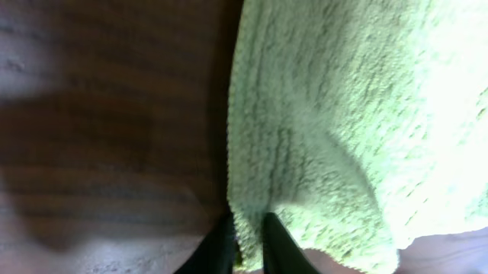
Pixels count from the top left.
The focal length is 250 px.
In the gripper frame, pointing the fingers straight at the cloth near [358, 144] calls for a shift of 49 mm to the right and 23 mm up.
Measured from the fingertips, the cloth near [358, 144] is 59 mm away.
